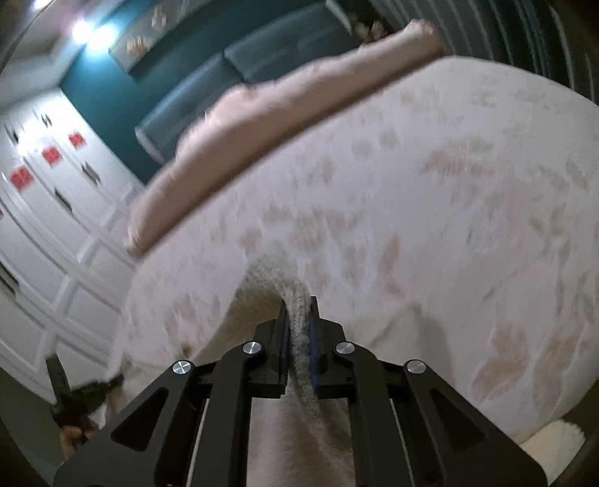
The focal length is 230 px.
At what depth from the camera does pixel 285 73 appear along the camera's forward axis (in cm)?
125.4

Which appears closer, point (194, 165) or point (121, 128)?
point (194, 165)

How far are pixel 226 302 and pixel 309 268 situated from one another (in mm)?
161

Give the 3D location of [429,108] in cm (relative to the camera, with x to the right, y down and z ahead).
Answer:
(31.6, -33.3, 42.1)

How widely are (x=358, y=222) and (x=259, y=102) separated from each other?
633 millimetres

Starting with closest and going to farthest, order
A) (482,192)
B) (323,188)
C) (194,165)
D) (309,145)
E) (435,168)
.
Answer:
(482,192) < (435,168) < (323,188) < (309,145) < (194,165)

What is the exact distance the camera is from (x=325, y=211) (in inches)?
14.69

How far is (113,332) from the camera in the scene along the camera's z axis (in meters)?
1.01

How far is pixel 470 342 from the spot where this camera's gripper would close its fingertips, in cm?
16.0

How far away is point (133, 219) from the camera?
0.87m

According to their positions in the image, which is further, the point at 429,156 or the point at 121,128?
the point at 121,128

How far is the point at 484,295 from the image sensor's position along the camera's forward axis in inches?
6.41

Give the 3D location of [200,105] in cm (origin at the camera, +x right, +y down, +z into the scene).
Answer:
(-71.9, -101.2, 133.9)

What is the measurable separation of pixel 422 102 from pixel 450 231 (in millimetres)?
447

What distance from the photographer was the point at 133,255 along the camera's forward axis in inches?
33.61

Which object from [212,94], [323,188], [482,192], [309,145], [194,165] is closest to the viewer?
[482,192]

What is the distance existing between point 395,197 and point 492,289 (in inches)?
7.48

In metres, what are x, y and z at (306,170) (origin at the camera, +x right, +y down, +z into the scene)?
(0.017, -0.169, 0.506)

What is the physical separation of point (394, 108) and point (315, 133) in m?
0.25

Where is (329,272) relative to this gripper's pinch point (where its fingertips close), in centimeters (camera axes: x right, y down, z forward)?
(3.7, -0.2, 16.0)

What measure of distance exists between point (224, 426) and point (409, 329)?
19.4 cm

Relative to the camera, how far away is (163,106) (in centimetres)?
129.0

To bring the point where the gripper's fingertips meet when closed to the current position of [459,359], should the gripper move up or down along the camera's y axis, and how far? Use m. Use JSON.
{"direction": "down", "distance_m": 0.063}

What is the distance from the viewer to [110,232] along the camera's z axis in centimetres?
131.7

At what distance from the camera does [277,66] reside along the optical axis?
1.22m

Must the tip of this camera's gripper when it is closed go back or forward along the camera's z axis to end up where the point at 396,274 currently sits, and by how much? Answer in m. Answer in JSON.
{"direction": "forward", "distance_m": 0.108}

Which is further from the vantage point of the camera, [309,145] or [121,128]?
[121,128]
